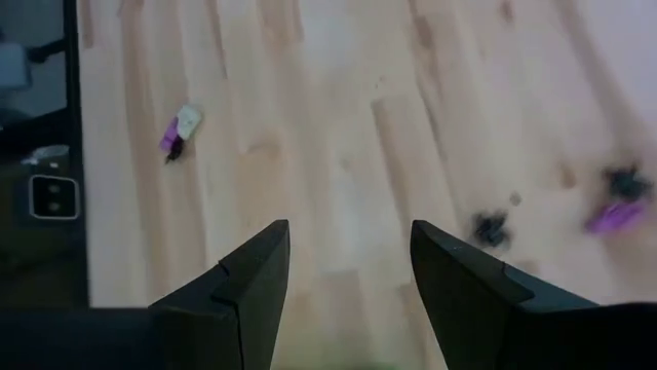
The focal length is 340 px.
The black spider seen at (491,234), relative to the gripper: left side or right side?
right
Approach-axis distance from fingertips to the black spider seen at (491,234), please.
123 mm
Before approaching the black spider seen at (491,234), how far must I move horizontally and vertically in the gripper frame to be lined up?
113 mm to the right, 68 mm down
